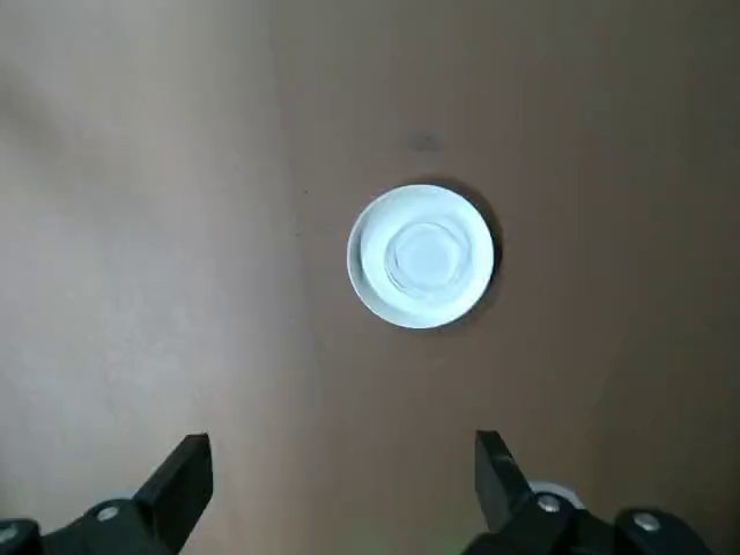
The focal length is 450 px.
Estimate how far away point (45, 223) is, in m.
0.594
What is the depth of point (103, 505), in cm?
9.8
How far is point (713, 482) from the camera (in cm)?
62.5
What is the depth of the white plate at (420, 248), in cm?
56.6
